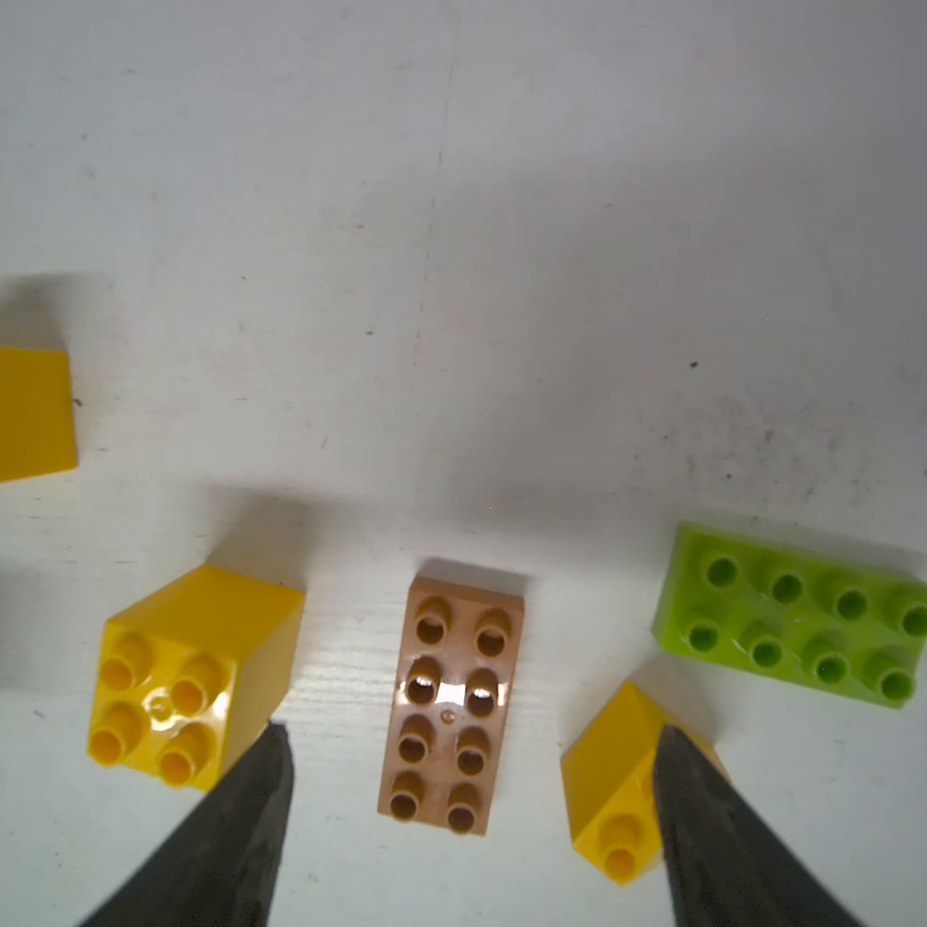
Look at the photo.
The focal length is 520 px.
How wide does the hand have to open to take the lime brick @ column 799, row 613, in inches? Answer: ~1.3in
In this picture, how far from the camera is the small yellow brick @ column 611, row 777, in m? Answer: ~0.131m
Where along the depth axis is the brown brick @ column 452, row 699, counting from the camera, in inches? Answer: ~5.7in
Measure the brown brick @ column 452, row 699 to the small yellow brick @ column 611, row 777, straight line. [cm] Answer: ~4.4cm
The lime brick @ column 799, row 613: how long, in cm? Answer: ~6.7cm
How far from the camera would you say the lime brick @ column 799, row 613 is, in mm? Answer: ~136mm
